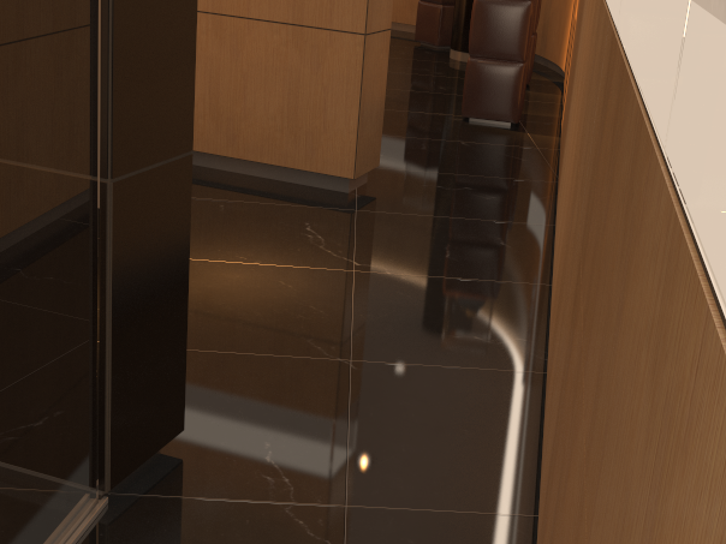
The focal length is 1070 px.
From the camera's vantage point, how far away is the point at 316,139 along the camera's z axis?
242 inches

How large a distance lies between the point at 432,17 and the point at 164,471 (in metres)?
10.1

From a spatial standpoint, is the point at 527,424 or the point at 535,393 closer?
the point at 527,424

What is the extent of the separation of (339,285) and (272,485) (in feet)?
5.64

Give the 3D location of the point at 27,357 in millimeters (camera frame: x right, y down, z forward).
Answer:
(-747, 189, 2440)

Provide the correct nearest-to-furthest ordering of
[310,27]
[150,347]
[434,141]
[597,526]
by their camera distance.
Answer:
1. [597,526]
2. [150,347]
3. [310,27]
4. [434,141]

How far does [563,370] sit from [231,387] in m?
1.52

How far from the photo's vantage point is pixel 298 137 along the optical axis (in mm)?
6186

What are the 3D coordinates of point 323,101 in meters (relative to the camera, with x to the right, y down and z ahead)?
(-0.22, -0.97, 6.06)

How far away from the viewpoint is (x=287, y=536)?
9.61 ft

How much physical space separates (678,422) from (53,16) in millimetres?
1937

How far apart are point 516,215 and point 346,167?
1.01 metres

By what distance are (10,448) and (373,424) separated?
1402mm

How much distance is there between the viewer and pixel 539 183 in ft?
22.4

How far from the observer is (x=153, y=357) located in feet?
10.0

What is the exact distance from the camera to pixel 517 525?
10.0ft

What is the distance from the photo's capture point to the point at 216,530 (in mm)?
2936

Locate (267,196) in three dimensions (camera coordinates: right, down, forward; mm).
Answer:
(-535, -428, 6035)

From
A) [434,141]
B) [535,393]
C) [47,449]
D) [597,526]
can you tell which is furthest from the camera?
[434,141]

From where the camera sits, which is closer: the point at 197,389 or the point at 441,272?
the point at 197,389

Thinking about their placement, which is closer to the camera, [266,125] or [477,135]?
[266,125]

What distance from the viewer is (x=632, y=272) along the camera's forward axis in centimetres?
117

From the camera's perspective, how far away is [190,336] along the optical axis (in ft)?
13.5
